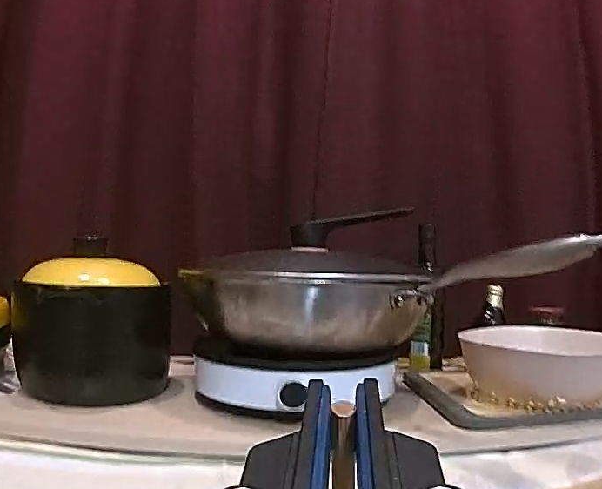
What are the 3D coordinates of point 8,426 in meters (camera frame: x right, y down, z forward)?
(-0.318, 0.190, 0.490)

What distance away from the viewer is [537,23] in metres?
0.975

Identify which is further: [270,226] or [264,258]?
[270,226]

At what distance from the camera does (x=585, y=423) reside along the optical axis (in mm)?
527

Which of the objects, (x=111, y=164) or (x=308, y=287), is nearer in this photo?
(x=308, y=287)

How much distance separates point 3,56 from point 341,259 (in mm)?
825

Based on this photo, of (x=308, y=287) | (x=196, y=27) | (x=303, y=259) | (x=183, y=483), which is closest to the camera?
(x=183, y=483)

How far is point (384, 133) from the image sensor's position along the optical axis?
38.59 inches

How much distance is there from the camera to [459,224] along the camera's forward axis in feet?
3.230

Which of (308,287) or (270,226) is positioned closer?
(308,287)

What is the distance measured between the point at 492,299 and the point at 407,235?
0.190 m

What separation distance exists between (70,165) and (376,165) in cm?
57.1

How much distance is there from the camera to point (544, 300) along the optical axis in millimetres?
992

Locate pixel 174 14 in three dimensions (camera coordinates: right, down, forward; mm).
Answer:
(-250, -445, 953)

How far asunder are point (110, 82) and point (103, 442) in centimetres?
69.4

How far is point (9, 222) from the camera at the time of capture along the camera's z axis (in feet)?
2.933

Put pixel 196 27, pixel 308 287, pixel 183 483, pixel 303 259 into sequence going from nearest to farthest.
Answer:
pixel 183 483, pixel 308 287, pixel 303 259, pixel 196 27

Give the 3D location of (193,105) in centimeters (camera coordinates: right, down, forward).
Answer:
(-19.9, -25.4, 94.9)

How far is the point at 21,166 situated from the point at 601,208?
113.7 centimetres

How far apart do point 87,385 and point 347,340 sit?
31.2 centimetres

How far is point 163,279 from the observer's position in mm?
956

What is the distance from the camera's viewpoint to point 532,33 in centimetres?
97.5

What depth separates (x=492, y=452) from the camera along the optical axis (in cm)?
50.4
